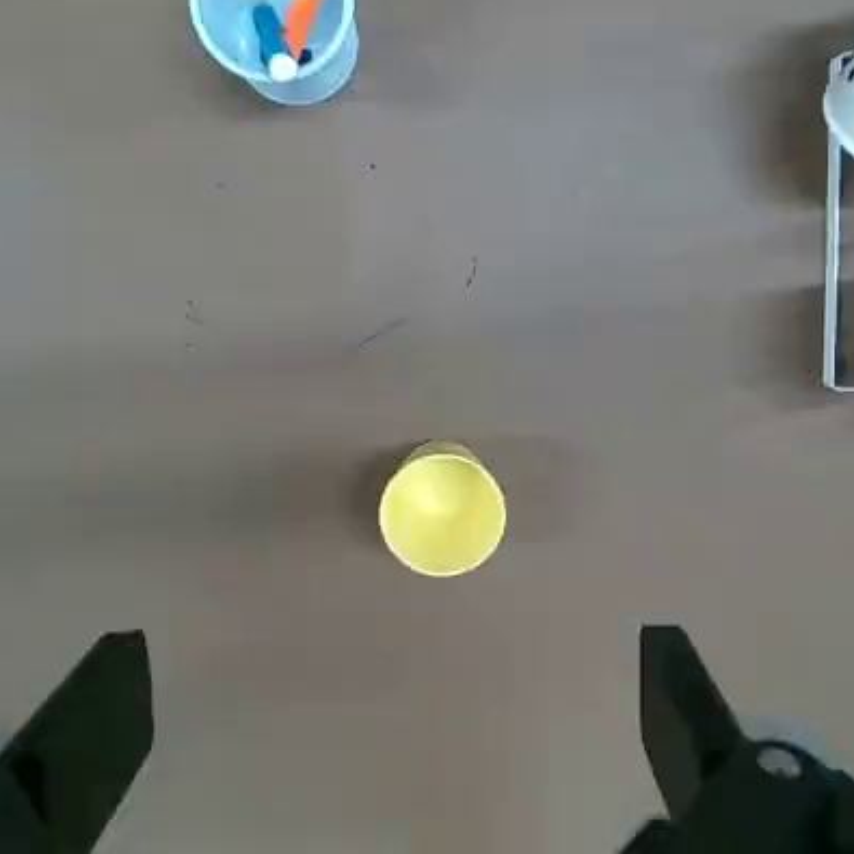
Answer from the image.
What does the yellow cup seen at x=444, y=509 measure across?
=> 80 mm
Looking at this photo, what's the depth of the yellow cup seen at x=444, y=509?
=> 534 mm
